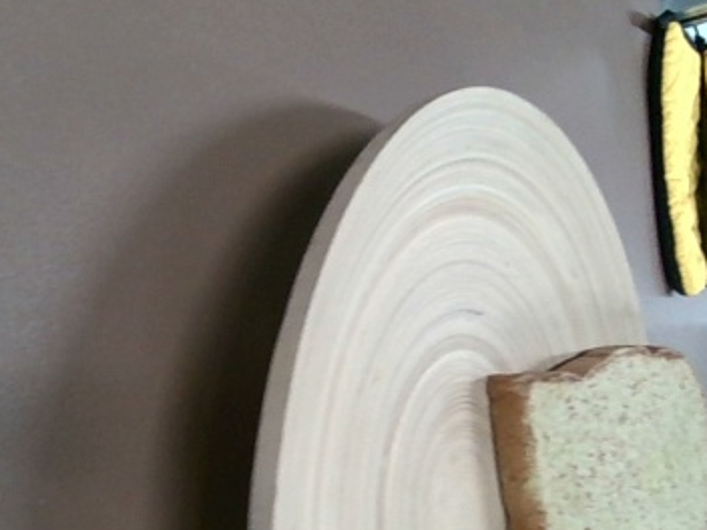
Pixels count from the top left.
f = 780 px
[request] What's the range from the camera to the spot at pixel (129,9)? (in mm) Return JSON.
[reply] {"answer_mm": 204}
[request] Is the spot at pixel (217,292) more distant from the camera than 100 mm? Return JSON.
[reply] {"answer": true}
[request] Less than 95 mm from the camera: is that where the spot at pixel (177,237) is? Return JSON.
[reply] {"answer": false}
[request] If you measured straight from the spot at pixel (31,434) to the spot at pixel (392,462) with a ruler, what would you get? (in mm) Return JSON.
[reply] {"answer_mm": 123}
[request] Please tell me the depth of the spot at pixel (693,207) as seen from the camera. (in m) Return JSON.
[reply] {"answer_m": 0.695}
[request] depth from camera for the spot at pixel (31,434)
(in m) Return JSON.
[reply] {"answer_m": 0.163}
